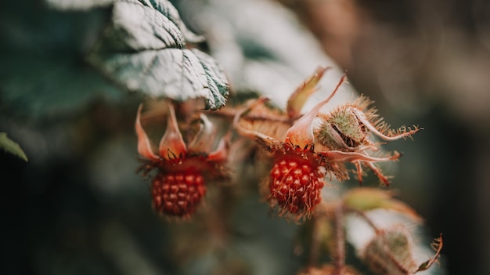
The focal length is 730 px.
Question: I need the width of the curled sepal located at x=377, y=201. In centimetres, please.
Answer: Maybe 0.5 centimetres.

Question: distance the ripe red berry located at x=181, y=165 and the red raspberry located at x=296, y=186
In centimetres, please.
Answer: 2.7 centimetres

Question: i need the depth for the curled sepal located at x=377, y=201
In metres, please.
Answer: I'd say 0.182 metres.

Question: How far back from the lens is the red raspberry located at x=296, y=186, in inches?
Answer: About 6.0 inches from the camera.

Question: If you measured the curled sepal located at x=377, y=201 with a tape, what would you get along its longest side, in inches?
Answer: It measures roughly 0.8 inches.

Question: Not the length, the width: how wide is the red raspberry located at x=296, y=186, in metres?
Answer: My estimate is 0.012 metres.

